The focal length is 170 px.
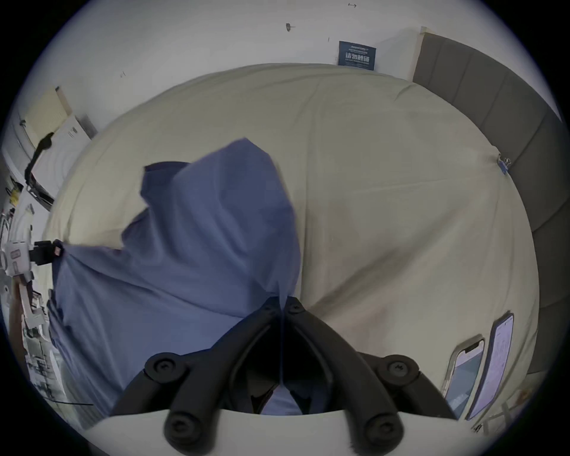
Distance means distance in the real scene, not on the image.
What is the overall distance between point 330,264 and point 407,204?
11.2cm

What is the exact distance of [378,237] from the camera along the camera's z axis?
0.479ft

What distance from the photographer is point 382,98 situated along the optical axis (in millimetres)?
261

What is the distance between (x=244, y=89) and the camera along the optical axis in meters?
0.349

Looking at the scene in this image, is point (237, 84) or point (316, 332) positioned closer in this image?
point (316, 332)

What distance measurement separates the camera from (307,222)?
0.161m

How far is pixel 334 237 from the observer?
0.152m

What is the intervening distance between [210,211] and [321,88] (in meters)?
0.365

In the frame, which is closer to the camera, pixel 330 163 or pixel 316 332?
pixel 316 332

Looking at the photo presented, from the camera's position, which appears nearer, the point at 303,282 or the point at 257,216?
the point at 303,282

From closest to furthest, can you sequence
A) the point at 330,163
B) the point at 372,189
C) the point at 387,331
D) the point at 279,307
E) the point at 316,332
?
the point at 316,332 < the point at 279,307 < the point at 387,331 < the point at 372,189 < the point at 330,163

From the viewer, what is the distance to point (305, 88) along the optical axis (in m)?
0.302

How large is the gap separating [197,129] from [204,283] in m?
0.294

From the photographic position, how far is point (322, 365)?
50 millimetres

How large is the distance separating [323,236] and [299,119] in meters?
0.201

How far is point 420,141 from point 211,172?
0.322m

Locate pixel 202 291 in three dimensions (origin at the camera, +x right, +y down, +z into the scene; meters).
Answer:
(-0.086, 0.066, 0.154)

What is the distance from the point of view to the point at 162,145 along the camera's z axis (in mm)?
274

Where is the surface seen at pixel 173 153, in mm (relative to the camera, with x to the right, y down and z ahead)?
(-207, -140, 249)

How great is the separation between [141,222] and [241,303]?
0.200 m

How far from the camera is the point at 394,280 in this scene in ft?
0.421

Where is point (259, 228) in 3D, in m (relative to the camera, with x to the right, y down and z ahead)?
(-0.025, 0.000, 0.163)

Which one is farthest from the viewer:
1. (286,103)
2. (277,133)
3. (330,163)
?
(286,103)
